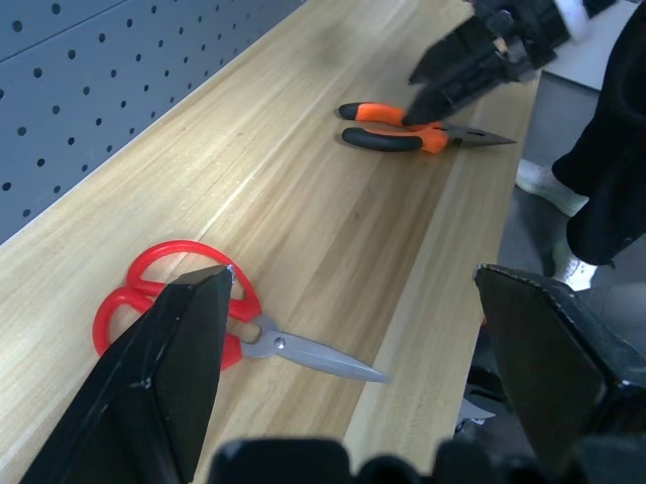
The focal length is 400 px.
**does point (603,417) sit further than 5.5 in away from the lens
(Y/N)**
N

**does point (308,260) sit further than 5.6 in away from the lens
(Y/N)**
Y

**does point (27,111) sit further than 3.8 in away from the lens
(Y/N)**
Y

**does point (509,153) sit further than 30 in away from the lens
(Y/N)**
N

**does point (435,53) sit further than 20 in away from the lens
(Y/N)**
N

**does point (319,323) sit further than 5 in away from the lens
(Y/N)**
Y

